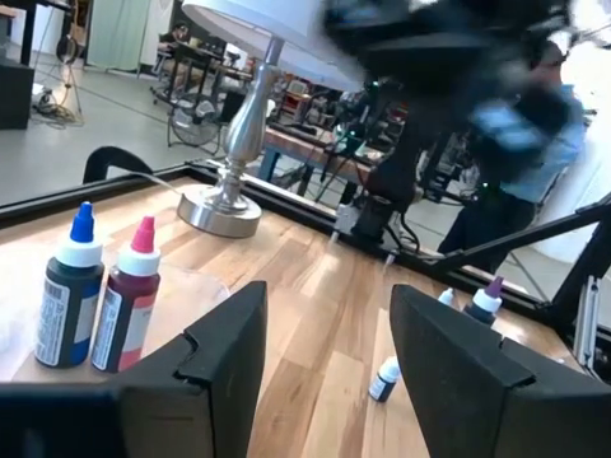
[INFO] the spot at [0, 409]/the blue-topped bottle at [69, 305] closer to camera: The spot at [0, 409].
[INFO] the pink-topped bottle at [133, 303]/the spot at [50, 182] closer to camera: The pink-topped bottle at [133, 303].
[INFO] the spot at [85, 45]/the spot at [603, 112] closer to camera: The spot at [603, 112].
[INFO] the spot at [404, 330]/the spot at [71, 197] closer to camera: The spot at [404, 330].
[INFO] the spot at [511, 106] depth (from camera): 257 mm.
